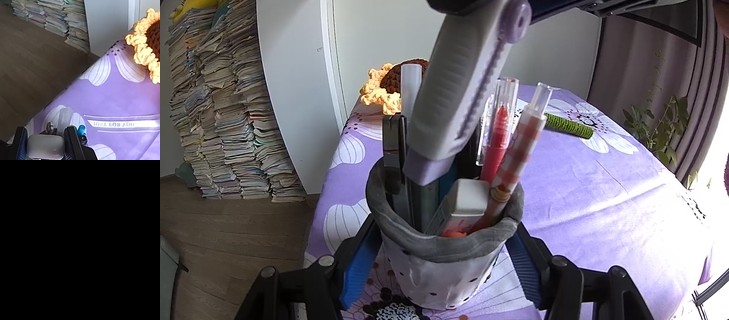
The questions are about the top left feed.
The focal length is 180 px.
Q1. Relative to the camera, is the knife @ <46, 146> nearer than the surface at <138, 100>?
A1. Yes

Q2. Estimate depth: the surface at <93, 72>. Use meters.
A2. 0.369 m

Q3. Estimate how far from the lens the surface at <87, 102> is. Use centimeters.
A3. 32.6 cm

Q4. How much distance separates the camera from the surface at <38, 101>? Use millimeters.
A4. 965 mm

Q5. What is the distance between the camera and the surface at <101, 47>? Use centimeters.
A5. 94.6 cm

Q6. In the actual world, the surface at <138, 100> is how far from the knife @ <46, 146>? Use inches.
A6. 9.7 in

